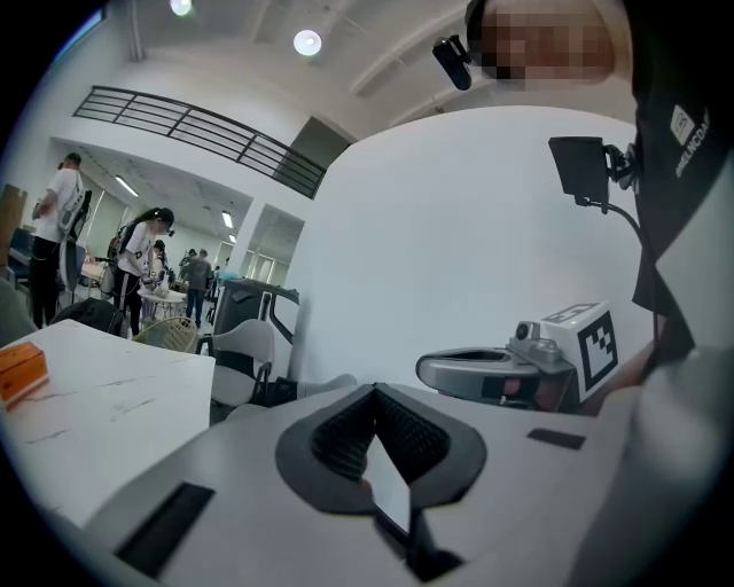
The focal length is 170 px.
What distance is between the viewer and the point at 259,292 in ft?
4.13

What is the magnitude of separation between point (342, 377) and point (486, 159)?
4.278 ft

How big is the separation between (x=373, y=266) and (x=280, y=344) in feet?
3.46

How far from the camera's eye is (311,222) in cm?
262.9

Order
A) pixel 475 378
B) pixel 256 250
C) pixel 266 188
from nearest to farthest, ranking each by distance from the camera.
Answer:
1. pixel 475 378
2. pixel 266 188
3. pixel 256 250

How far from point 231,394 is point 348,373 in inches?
27.14

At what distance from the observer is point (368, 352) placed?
0.93 metres

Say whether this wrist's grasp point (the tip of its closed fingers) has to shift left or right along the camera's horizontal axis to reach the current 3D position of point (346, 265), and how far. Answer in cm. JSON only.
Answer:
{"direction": "left", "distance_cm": 18.7}

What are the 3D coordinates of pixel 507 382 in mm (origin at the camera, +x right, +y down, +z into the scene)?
(106, 68, 104)

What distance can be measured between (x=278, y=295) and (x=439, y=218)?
1322 millimetres

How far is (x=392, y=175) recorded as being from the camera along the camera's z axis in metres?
1.23

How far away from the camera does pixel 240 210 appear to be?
11.129ft

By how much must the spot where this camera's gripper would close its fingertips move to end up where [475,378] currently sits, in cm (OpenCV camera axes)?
(7.4, 1.2, 0.4)

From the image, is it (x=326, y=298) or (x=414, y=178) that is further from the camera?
(x=326, y=298)

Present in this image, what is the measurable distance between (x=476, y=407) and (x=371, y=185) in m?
1.75

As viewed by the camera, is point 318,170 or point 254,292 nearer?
point 254,292

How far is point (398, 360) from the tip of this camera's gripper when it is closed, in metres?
0.71

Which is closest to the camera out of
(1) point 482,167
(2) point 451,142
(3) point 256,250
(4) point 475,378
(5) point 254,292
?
(4) point 475,378

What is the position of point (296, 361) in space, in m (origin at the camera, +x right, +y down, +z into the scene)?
(-0.744, 0.682, 1.621)

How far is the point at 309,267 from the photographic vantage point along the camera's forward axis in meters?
2.04

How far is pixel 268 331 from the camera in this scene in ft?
3.69

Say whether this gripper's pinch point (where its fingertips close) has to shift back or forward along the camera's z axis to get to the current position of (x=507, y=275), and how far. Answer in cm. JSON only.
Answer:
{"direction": "forward", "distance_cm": 40.3}

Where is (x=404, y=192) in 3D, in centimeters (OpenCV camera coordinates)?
(23.7, -70.4, 106.4)

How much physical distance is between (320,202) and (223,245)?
14.557 feet

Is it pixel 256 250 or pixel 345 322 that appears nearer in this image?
pixel 345 322

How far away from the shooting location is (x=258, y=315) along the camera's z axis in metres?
1.25

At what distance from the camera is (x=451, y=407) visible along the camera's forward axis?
0.07 metres
